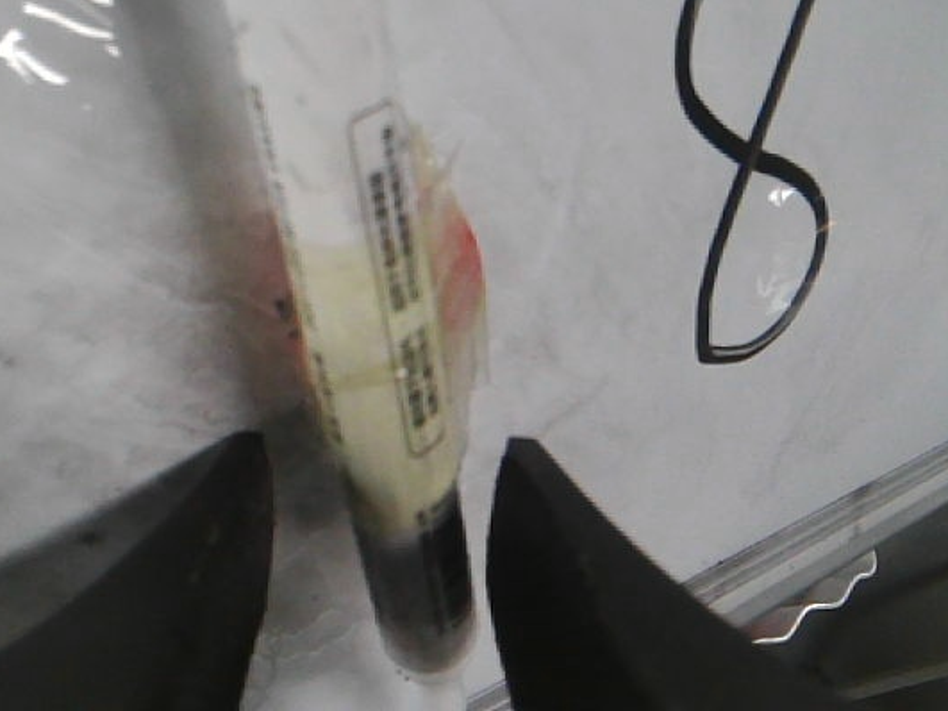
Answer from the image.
> Move the end effector until it points at the marker @ (345,211) — how far in each direction, sideways and vertical? Measure in millimeters. Roughly is fine. Answer in a sentence.
To point right at the marker @ (345,211), I need to shift 3 mm to the left and 43 mm up.
